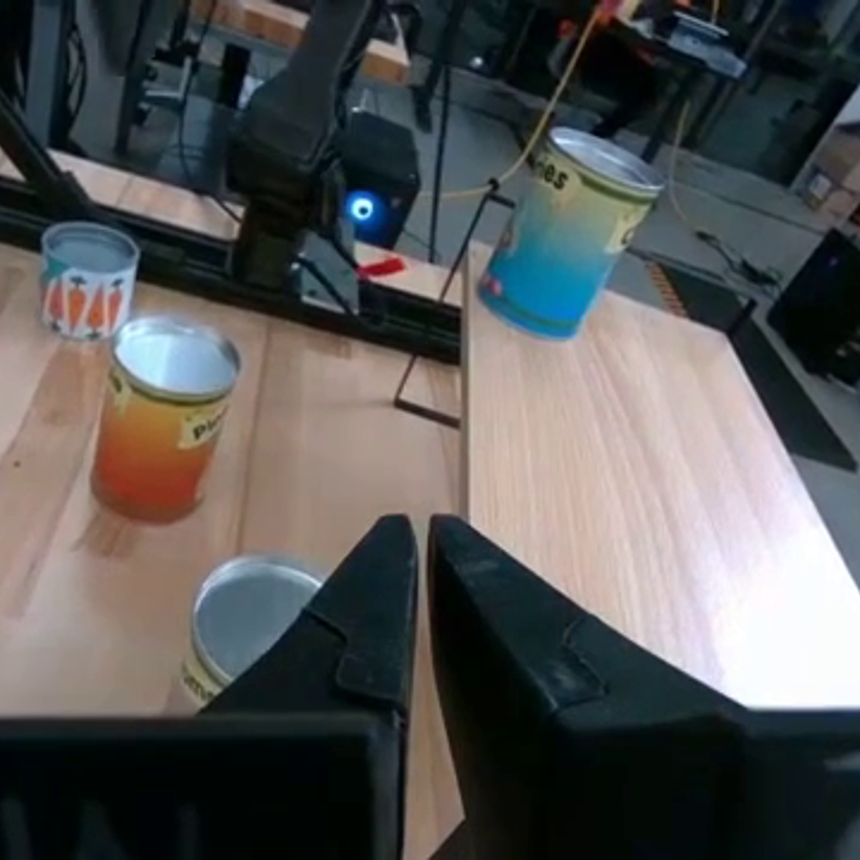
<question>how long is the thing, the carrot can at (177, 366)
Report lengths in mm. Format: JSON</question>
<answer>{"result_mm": 113}</answer>
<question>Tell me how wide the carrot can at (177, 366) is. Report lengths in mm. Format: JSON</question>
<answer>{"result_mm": 61}</answer>
